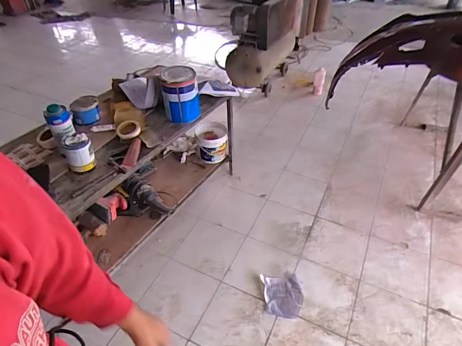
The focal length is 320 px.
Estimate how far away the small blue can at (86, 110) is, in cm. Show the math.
Opposite edges: (69, 110), (100, 110)
Physical size: about 13.6 cm
Size in pixels = 100 - 69 = 31 px
Depth = focal length * physical size / size in pixels = 320 * 13.6 / 31 = 140.4 cm
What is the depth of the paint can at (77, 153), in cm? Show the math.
Opposite edges: (73, 134), (85, 172)
Physical size: about 15.0 cm
Size in pixels = sqrt((85 - 73)^2 + (172 - 134)^2) = 40 px
Depth = focal length * physical size / size in pixels = 320 * 15.0 / 40 = 120.0 cm
